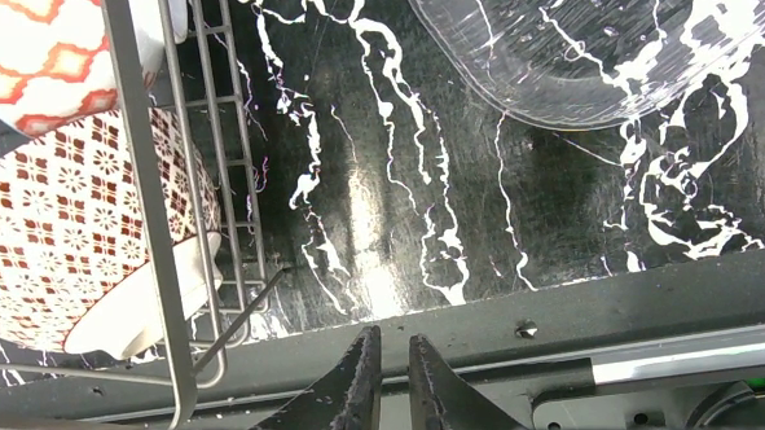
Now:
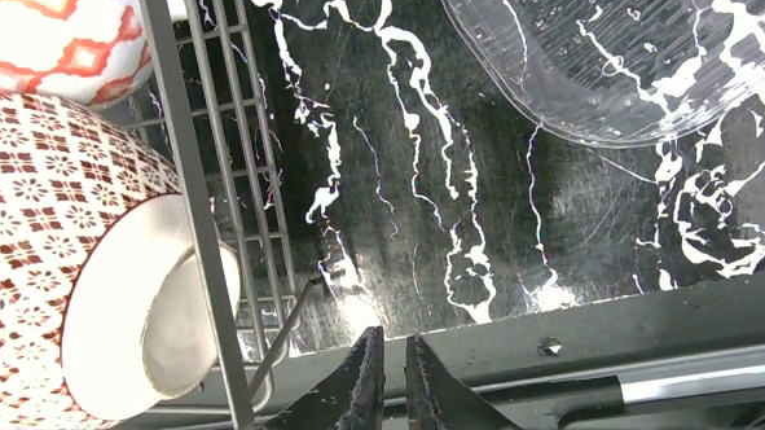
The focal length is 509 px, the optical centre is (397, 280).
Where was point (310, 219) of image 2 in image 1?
[293, 205]
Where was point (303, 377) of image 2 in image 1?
[292, 358]
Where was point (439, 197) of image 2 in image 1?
[413, 182]
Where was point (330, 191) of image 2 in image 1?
[311, 177]
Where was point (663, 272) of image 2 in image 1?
[631, 254]
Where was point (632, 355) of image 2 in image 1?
[607, 338]
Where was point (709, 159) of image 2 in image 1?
[673, 142]
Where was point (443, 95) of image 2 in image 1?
[414, 83]
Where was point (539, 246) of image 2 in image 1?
[509, 229]
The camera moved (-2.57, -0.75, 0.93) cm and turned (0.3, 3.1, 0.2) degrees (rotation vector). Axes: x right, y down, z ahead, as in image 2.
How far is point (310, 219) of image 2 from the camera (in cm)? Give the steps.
Same point in image 1: (293, 205)
Lens distortion: small
Corrected for the turn = (293, 205) rotated by (-0.3, -3.1, -0.2) degrees = (264, 207)
Parallax in x = 264 − 310 = -46 px
Pixels from centre = 264 − 397 = -133 px
Depth = (focal length × move right − pixels from centre × move ahead) / parallax = (509 × (-2.57) − (-133) × 0.93) / (-46) = (-1308.13 − (-123.69)) / (-46) = -1184.44 / (-46) = 25.7 cm
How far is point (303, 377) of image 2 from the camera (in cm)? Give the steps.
Same point in image 1: (292, 358)
Lens distortion: small
Corrected for the turn = (292, 358) rotated by (-0.3, -3.1, -0.2) degrees = (263, 362)
Parallax in x = 263 − 303 = -40 px
Pixels from centre = 263 − 397 = -134 px
Depth = (focal length × move right − pixels from centre × move ahead) / parallax = (509 × (-2.57) − (-134) × 0.93) / (-40) = (-1308.13 − (-124.62)) / (-40) = -1183.51 / (-40) = 29.6 cm
